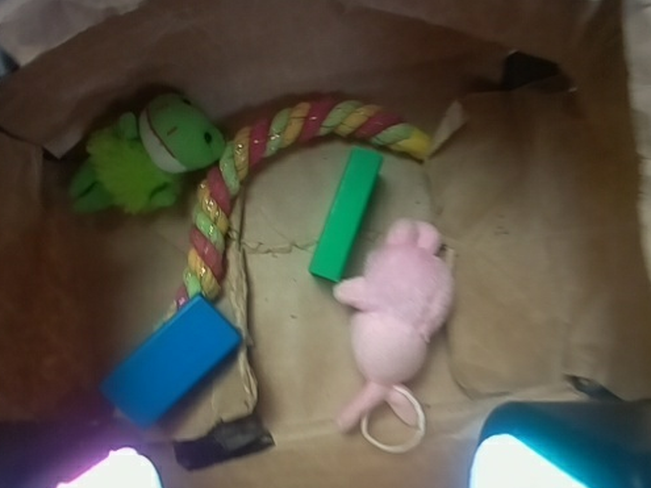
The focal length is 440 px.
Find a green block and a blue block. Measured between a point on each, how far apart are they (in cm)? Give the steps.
Green block: pixel (346, 213), depth ≈ 19.7 cm
Blue block: pixel (171, 359), depth ≈ 19.8 cm
Gap across the image ≈ 10.4 cm
Depth gap = 19.8 - 19.7 = 0.1 cm
Distance = √(gap across the image² + depth gap²) = √(10.4² + 0.1²) = 10.4 cm
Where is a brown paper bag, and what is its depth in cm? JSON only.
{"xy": [555, 221], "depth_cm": 21.1}
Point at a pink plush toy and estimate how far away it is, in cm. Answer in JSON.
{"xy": [400, 308], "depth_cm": 18.7}
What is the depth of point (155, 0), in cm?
15.2
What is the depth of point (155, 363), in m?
0.20
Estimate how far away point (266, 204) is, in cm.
23.0
